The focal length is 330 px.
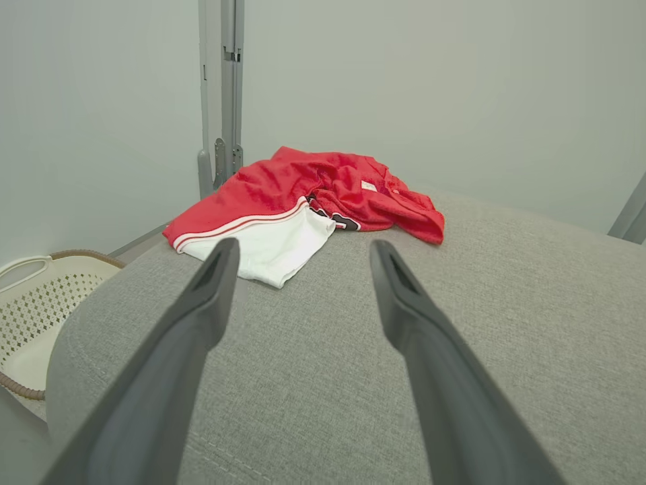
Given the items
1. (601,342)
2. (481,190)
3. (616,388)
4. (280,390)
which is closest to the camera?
(280,390)

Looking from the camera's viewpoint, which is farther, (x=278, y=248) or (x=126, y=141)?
(x=126, y=141)

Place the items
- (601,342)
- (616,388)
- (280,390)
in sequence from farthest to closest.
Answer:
(601,342) → (616,388) → (280,390)

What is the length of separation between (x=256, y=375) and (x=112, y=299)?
0.498ft

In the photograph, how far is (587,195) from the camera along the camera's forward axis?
0.739 m

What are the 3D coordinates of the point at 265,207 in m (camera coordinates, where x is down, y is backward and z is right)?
(-0.042, -0.388, -0.069)

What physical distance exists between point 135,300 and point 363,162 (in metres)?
0.410

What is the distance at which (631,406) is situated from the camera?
0.782 feet

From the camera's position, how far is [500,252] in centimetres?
37.9

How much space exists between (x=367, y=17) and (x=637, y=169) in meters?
0.639

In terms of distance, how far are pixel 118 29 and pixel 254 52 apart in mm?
373

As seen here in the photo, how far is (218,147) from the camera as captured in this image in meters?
0.961

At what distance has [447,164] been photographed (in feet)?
2.663

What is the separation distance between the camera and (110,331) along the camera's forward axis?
24.7 centimetres

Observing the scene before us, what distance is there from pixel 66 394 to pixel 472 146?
32.78 inches

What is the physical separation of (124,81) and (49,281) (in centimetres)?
41.4

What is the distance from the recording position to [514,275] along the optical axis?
13.56 inches

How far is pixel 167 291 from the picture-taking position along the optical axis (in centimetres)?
27.5

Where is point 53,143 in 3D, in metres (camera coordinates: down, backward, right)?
(-0.170, -0.507, -0.462)

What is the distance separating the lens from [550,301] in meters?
0.318

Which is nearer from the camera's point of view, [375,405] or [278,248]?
[375,405]

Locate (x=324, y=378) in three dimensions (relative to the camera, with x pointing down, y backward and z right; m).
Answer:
(0.094, -0.232, 0.001)
